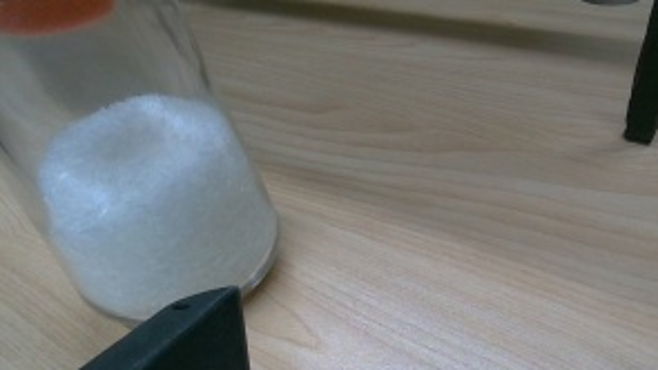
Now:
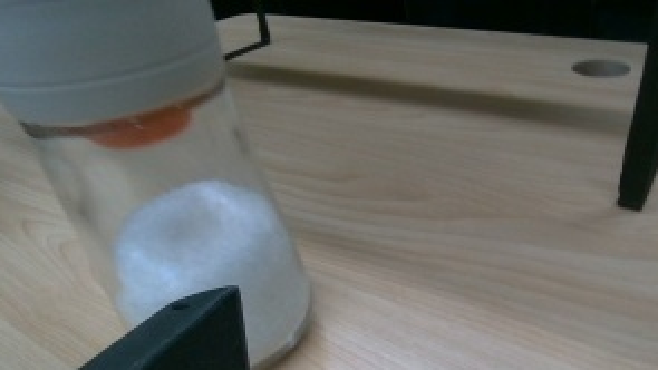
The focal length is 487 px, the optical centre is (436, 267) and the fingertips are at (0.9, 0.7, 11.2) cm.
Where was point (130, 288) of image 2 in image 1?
[56, 214]
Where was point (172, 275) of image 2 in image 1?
[105, 198]
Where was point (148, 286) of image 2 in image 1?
[77, 211]
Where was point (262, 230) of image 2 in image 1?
[212, 148]
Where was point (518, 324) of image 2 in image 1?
[510, 264]
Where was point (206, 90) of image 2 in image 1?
out of view
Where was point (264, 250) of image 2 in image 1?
[214, 171]
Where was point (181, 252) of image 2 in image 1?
[116, 173]
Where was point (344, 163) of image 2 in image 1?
[325, 90]
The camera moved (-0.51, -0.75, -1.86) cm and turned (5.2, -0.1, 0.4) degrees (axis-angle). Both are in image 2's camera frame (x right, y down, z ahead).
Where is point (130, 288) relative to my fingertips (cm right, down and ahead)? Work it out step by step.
Match in image 1: (56, 214)
Lens distortion: small
With the camera's turn undone = (56, 214) rotated by (-5.2, 0.1, -0.4) degrees = (59, 261)
Parallax in x = 59 - 130 = -71 px
Pixels from centre = 59 - 436 = -377 px
Depth = (focal length · move right - pixels from centre · move ahead) / parallax = (487 · (-0.51) - (-377) · (-1.86)) / (-71) = (-248.37 - 701.22) / (-71) = -949.59 / (-71) = 13.4 cm
Right of the camera = (x - centre x) · depth / focal length = (130 - 436) · 13.4 / 487 = -8.4 cm
Down from the camera = (y - centre y) · depth / focal length = (288 - 267) · 13.4 / 487 = 0.6 cm
Offset = (right, down, depth) - fingertips = (-8.4, 0.6, 13.4) - (0.9, 0.7, 11.2) = (-9.3, -0.1, 2.2) cm
Would closing now pinch that exact spot? no
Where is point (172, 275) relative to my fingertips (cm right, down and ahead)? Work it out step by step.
Match in image 1: (105, 198)
Lens distortion: small
With the camera's turn undone = (105, 198) rotated by (-5.2, 0.1, -0.4) degrees = (109, 245)
Parallax in x = 109 - 172 = -63 px
Pixels from centre = 109 - 436 = -327 px
Depth = (focal length · move right - pixels from centre · move ahead) / parallax = (487 · (-0.51) - (-327) · (-1.86)) / (-63) = (-248.37 - 608.22) / (-63) = -856.59 / (-63) = 13.6 cm
Right of the camera = (x - centre x) · depth / focal length = (172 - 436) · 13.6 / 487 = -7.4 cm
Down from the camera = (y - centre y) · depth / focal length = (275 - 267) · 13.6 / 487 = 0.2 cm
Offset = (right, down, depth) - fingertips = (-7.4, 0.2, 13.6) - (0.9, 0.7, 11.2) = (-8.3, -0.5, 2.4) cm
Would closing now pinch that exact spot? no
